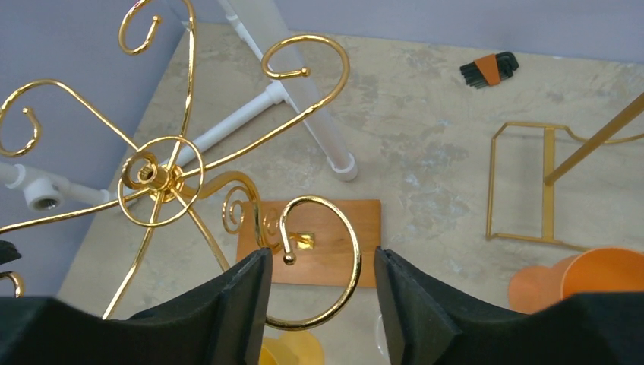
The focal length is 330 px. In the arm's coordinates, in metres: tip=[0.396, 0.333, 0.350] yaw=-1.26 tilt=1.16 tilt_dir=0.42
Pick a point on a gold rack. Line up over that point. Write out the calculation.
Gold rack: at (157, 182)
Going straight down, the gripper lands at: (387, 283)
Gap right in the image ~ -0.098 m
Gap up in the image ~ 0.041 m
Image right, in the arm's axes = (cos(yaw), sin(yaw)) = (cos(-1.26), sin(-1.26)) = (0.306, -0.952)
Image up, in the arm's axes = (-sin(yaw), cos(yaw)) = (0.952, 0.306)
Move = gap right * image right + gap up * image up = -0.098 * (0.306, -0.952) + 0.041 * (0.952, 0.306) = (0.009, 0.106) m
Goal = tip + move = (0.396, 0.333) + (0.009, 0.106) = (0.405, 0.439) m
Length of the move = sqrt(0.009**2 + 0.106**2) = 0.106 m
Lined up already (within 0.02 m)? 0.106 >= 0.02, so no
